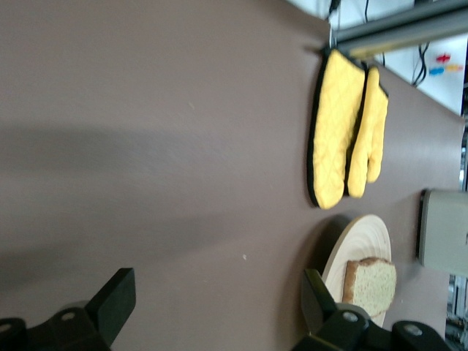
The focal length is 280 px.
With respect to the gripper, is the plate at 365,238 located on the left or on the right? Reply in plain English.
In this image, the plate at 365,238 sits on the gripper's right.
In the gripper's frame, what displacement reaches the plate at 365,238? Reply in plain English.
In the end effector's own frame, reaching the plate at 365,238 takes a move of 9.7 in right, 3.0 in down and 13.5 in forward.
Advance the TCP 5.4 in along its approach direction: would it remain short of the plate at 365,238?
yes
